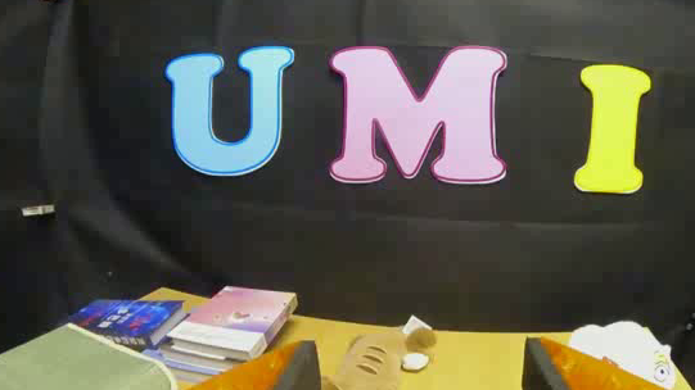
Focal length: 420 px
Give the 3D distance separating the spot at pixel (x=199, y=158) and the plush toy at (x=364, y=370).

68.2 cm

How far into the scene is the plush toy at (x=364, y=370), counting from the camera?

57.6 cm

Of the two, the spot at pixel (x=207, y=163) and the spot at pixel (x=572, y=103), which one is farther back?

the spot at pixel (x=207, y=163)

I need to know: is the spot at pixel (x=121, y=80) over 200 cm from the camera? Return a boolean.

false

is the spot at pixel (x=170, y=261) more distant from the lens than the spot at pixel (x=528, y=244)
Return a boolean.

true

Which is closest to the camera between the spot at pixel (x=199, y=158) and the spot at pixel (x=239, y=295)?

the spot at pixel (x=239, y=295)

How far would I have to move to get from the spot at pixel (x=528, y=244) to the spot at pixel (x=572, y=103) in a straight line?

36.2 cm

